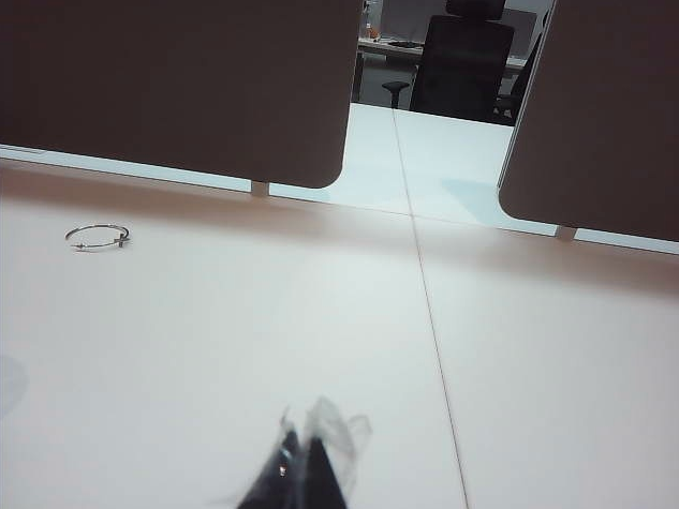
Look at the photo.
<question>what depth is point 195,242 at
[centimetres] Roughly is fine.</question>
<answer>Close to 50 centimetres.</answer>
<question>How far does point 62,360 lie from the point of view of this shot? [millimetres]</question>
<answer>Around 335 millimetres.</answer>
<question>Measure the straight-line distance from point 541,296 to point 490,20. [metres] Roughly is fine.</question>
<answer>2.55 metres or so.</answer>
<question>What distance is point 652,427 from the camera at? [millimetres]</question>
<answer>Looks like 343 millimetres.</answer>
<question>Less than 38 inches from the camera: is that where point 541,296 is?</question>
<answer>yes</answer>
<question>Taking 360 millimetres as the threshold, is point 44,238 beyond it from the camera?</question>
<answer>yes</answer>
